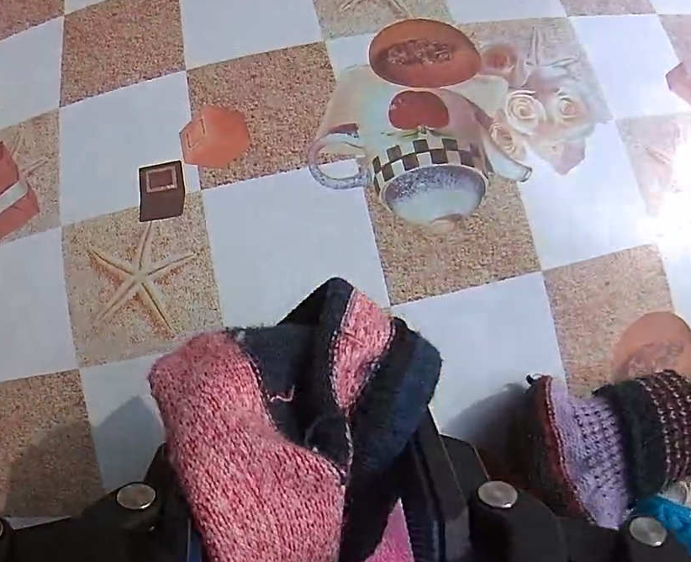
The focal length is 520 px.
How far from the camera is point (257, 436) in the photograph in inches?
3.35

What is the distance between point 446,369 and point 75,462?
0.159 meters

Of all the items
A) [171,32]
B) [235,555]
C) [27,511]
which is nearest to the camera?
[235,555]

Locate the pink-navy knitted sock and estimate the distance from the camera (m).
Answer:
[277,452], 0.084 m

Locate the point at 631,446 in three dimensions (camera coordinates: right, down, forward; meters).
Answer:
(0.098, 0.056, 0.151)

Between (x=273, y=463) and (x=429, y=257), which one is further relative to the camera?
(x=429, y=257)

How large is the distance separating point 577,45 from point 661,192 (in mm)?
85

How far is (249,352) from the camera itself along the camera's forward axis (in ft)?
0.316

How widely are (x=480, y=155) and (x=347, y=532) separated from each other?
0.559ft

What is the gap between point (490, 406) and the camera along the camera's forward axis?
0.198 m

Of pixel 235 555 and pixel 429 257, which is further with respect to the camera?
pixel 429 257

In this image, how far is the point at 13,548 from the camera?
0.199ft

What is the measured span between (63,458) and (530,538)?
19.3 centimetres

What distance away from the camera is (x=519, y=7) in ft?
0.750

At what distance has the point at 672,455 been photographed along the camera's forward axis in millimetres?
146

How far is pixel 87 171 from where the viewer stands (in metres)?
0.207

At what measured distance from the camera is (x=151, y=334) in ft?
0.646

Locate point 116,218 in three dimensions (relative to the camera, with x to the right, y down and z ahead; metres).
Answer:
(-0.097, -0.026, 0.204)
